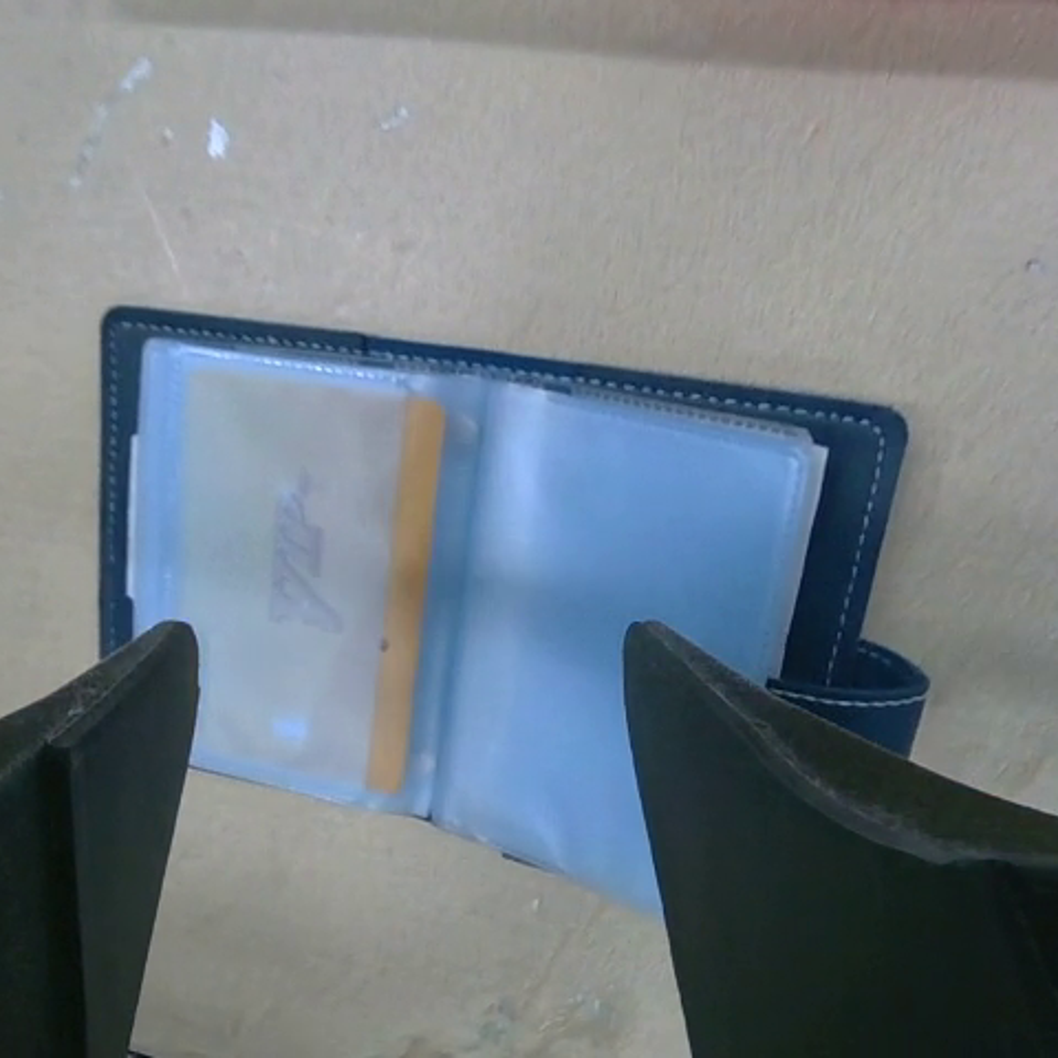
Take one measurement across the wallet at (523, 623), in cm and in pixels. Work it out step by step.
Real span ~ 17.4 cm
Edge pixels: (103, 569), (925, 676)
Span in pixels = sqrt((925 - 103)**2 + (676 - 569)**2) = 829 px
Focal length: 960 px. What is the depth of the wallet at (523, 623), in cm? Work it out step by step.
Depth = focal length * real span / span in pixels = 960 * 17.4 / 829 = 20.1 cm
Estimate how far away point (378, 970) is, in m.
0.231
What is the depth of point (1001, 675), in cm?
18.1
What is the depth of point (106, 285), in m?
0.205
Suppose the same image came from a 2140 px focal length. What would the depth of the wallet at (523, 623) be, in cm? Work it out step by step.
Depth = focal length * real span / span in pixels = 2140 * 17.4 / 829 = 44.9 cm
